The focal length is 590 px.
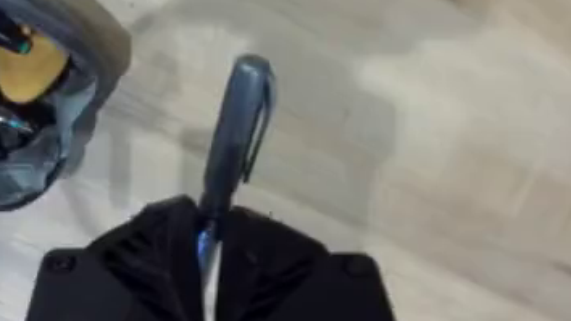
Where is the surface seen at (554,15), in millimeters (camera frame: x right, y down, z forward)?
(146, -80, 351)

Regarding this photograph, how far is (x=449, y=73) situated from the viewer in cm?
35.1

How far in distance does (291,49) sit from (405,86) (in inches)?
2.72

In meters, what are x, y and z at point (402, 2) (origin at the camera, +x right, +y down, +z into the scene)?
(0.063, -0.086, 0.337)

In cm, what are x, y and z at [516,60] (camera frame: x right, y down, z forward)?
(12.8, -5.6, 35.4)

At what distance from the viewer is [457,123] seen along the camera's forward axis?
35.8cm

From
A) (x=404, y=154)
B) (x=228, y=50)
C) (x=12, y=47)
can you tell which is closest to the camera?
(x=12, y=47)

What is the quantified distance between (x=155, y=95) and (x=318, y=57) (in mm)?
94

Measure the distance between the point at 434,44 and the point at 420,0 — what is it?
0.026 m

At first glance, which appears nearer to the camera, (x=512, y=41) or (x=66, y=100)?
(x=66, y=100)

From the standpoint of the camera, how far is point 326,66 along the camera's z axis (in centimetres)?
34.0

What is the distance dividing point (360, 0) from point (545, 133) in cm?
13.5

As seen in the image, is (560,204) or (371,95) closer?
(371,95)

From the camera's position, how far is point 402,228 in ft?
1.213

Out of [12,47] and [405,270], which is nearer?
[12,47]

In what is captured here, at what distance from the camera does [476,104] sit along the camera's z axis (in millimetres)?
357

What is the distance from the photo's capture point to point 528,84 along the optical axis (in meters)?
0.359

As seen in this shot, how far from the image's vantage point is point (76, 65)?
0.301 m

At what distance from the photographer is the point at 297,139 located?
1.139 feet

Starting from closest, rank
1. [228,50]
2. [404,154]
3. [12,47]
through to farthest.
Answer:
[12,47] → [228,50] → [404,154]

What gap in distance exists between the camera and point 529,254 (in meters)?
0.386

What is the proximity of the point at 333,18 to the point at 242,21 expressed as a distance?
5.0 cm

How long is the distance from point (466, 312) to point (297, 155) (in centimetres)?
15.1
